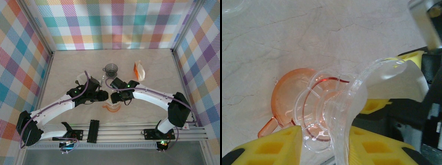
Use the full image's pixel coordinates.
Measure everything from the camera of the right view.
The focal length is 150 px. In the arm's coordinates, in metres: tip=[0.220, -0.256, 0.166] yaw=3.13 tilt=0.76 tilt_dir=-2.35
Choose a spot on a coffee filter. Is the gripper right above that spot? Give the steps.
Coffee filter: pixel (397, 85)
Going straight down, the gripper lands at: (267, 107)
Error right in the picture ≈ 0.062 m
Error up in the picture ≈ 0.031 m
Picture right, in the arm's axes = (cos(yaw), sin(yaw)) = (cos(3.13), sin(3.13)) = (-1.000, 0.012)
Picture up, in the arm's axes = (-sin(yaw), cos(yaw)) = (-0.012, -1.000)
Move = error right * picture right + error up * picture up = 0.062 * (-1.000, 0.012) + 0.031 * (-0.012, -1.000) = (-0.062, -0.030) m
New position = tip + move = (0.220, -0.256) + (-0.062, -0.030) = (0.158, -0.286) m
Distance to move = sqrt((-0.062)^2 + (-0.030)^2) = 0.069 m
Lined up (within 0.02 m)? 0.069 >= 0.02, so no
